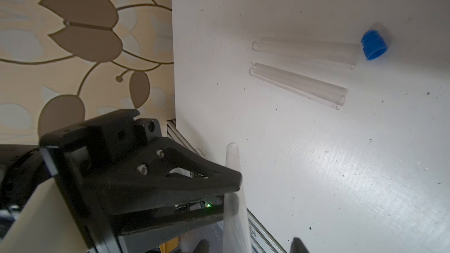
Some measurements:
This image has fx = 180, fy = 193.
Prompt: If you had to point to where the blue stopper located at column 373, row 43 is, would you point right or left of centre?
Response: right

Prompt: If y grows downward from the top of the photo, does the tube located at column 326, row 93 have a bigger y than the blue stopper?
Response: yes

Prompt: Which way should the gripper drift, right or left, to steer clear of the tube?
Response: left

